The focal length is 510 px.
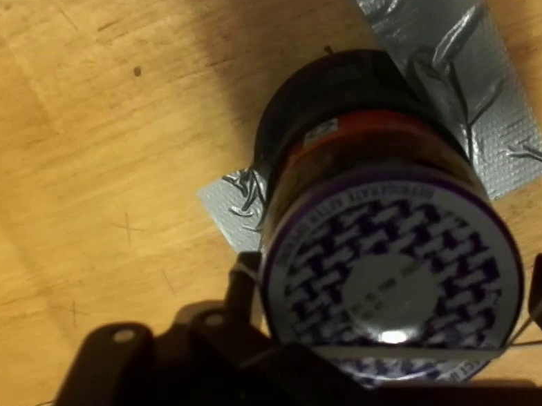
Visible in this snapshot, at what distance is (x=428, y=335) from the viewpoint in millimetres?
132

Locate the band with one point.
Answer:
(405, 353)

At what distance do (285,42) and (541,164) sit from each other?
141 millimetres

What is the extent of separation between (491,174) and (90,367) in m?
0.216

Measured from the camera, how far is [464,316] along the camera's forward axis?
129 millimetres

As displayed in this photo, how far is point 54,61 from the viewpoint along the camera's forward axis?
25.6 centimetres

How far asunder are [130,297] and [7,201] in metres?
0.085

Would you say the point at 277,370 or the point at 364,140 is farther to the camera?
the point at 364,140

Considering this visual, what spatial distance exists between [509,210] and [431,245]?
16.1 centimetres

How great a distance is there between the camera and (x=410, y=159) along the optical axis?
12.8 centimetres

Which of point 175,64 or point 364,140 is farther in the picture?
point 175,64

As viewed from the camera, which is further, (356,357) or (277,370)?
(356,357)

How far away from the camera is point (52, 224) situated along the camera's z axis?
291 mm

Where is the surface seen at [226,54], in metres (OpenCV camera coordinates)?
(-0.021, -0.072, 0.245)

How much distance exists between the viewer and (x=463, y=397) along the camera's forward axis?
0.092 m

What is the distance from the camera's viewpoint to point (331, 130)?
0.164m

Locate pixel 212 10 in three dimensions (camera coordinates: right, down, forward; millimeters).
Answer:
(-27, -90, 238)

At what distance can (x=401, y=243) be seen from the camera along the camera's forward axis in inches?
4.85
